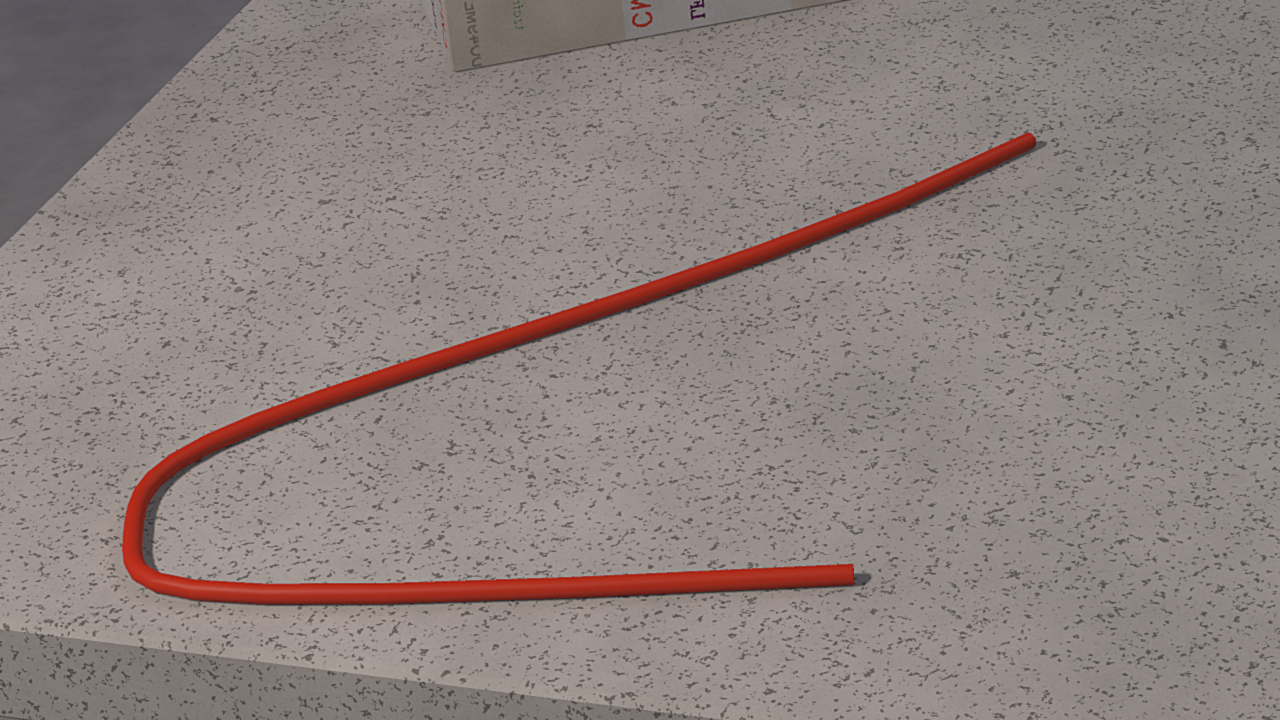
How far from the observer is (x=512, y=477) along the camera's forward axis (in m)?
0.852

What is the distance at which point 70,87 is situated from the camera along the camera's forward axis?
277.1 cm

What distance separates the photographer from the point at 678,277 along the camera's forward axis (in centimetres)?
92.5

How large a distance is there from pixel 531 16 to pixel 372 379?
204 mm

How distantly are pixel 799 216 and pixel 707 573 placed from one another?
0.187m

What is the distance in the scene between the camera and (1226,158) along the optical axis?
3.168 feet

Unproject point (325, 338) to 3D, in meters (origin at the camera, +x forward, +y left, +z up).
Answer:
(0.923, 0.084, 0.006)

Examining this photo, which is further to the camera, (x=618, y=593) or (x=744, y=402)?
(x=744, y=402)

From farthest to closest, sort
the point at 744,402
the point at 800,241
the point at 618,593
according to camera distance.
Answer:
the point at 800,241
the point at 744,402
the point at 618,593

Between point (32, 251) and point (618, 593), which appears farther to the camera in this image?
point (32, 251)

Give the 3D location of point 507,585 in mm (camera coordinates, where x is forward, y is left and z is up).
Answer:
(801, 31, -53)

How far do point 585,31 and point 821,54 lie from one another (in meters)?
0.075

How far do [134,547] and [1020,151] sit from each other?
29.2 centimetres

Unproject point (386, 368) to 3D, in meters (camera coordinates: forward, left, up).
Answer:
(0.895, 0.066, -0.002)

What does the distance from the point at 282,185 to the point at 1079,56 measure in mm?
241

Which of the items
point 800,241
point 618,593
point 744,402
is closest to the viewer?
point 618,593

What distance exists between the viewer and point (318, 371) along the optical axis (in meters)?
0.907

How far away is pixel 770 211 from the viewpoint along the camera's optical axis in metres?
0.963

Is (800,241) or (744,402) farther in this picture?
(800,241)

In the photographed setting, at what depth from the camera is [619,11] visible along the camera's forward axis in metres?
1.066

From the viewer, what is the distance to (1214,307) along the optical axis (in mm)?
893

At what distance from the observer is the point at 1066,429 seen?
2.779 ft
